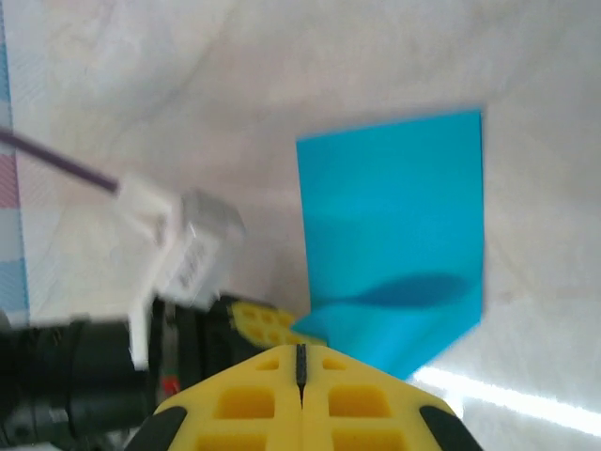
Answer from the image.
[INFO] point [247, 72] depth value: 24.8 centimeters
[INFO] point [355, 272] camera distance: 21.0 centimeters
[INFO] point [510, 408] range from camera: 16.6 centimeters
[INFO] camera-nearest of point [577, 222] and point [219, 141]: Point [577, 222]
